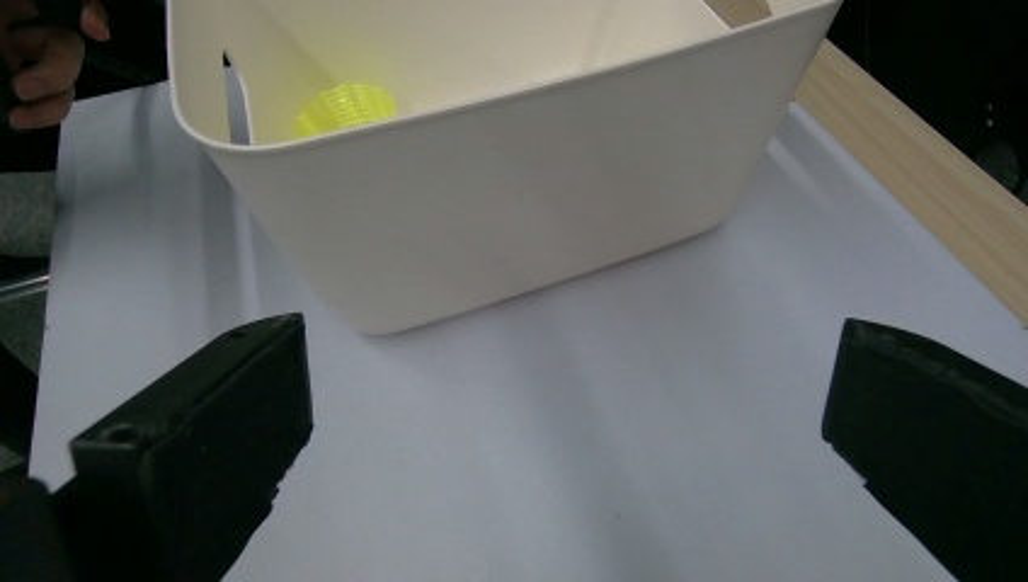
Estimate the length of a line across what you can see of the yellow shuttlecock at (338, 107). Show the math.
Real size ≈ 5.6 cm
Opposite edges: (297, 116), (392, 96)
Size in pixels = sqrt((392 - 297)^2 + (116 - 96)^2) = 97 px
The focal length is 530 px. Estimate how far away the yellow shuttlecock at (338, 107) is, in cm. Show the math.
Distance = focal length * real size / size in pixels = 530 * 5.6 / 97 = 30.6 cm
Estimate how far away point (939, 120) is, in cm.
125.6
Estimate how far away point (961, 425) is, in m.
0.07
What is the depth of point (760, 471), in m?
0.24
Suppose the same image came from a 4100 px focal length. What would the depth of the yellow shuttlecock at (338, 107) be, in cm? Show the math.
Distance = focal length * real size / size in pixels = 4100 * 5.6 / 97 = 236.7 cm
